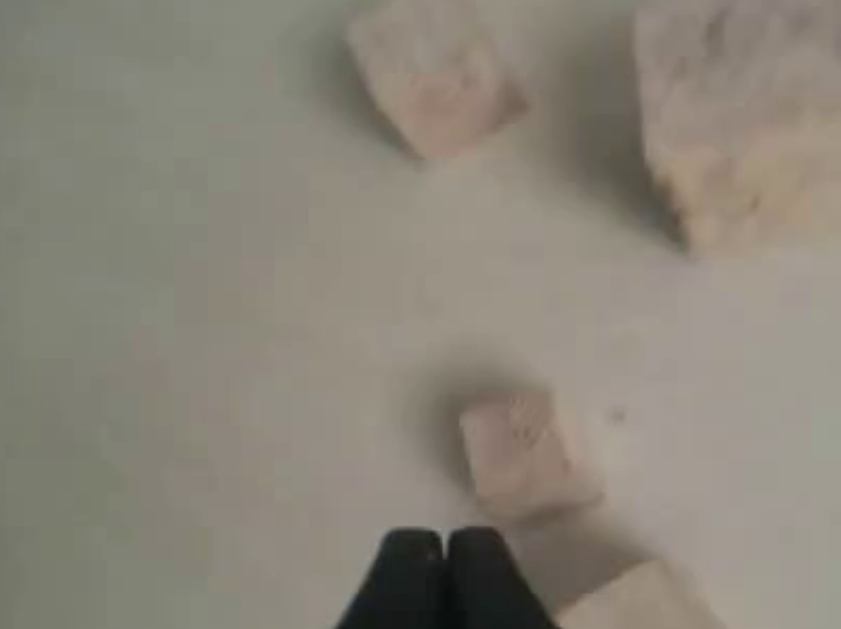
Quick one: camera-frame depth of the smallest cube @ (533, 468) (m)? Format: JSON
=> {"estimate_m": 0.377}
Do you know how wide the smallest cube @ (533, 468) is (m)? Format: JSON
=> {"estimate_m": 0.043}
